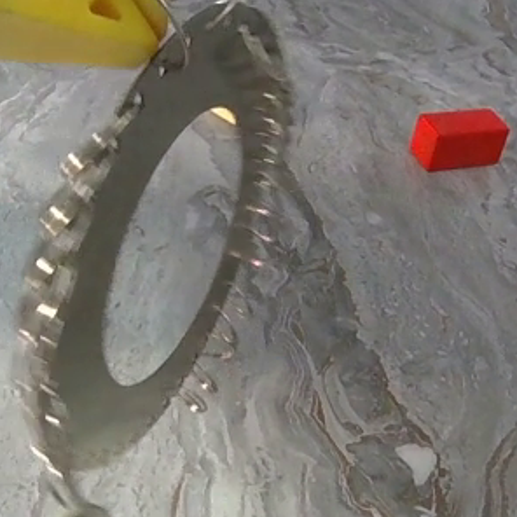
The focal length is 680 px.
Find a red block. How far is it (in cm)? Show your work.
Position in the image: (461, 137)
Endpoints: (410, 143), (506, 135)
Size in pixels = sqrt((506 - 410)**2 + (143 - 135)**2) = 96 px
Real size ~ 6.7 cm
Depth = focal length * real size / size in pixels = 680 * 6.7 / 96 = 47.5 cm
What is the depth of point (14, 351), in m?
0.33
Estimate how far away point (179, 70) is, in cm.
15.4
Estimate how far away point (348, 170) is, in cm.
47.2
